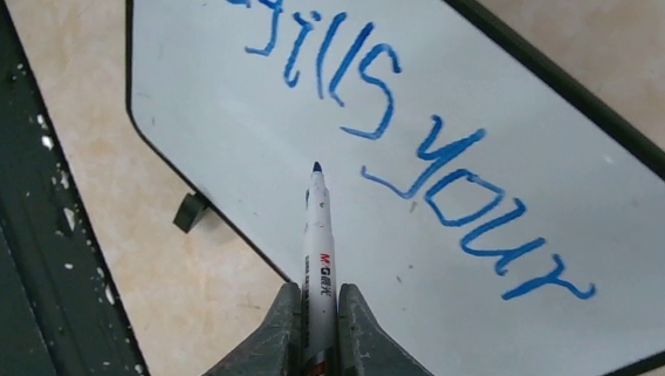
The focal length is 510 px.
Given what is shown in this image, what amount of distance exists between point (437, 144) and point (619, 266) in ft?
0.257

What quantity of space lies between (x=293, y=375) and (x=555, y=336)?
0.162 m

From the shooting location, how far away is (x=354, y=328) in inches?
3.97

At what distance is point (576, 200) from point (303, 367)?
12.8 cm

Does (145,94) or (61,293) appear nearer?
(145,94)

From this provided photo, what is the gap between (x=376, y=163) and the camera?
0.733 ft

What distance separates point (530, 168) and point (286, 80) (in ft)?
0.376

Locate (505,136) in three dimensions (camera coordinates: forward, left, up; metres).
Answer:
(0.178, -0.061, 0.018)

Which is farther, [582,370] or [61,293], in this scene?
[61,293]

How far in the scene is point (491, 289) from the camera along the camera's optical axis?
0.214 meters

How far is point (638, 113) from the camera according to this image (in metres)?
0.318

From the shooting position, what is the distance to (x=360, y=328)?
0.101 metres

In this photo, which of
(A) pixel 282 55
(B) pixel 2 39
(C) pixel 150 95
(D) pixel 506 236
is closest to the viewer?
(D) pixel 506 236

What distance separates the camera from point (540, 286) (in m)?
0.197

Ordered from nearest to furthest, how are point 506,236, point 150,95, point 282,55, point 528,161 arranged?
point 528,161 → point 506,236 → point 282,55 → point 150,95

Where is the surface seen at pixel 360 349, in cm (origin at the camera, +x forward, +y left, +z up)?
(9.0, -0.5, -2.9)

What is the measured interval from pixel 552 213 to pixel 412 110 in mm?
64

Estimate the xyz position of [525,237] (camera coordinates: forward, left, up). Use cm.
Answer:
(19.2, -7.4, -1.9)

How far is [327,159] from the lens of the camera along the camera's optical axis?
0.243 metres

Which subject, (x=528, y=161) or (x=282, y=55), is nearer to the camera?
(x=528, y=161)

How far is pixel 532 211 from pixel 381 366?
122 mm

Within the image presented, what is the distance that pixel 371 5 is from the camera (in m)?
0.188

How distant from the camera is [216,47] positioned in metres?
0.255
